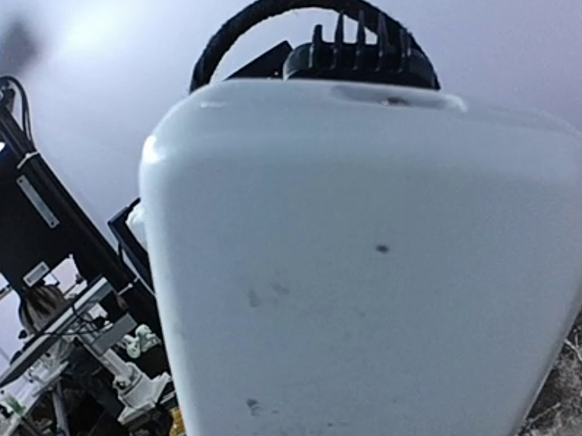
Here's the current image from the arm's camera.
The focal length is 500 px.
The image puts pixel 169,59 at a depth of 25.1 inches.
In the comparison between pixel 477,0 and pixel 334,390, the closer to the camera is pixel 334,390.
Of pixel 28,75 and pixel 517,403, the shallower in depth is pixel 517,403.
Of pixel 137,91 and pixel 223,413, the one sitting further away is pixel 137,91.
The Euclidean distance from pixel 223,413 to pixel 477,0 measures 24.5 inches.
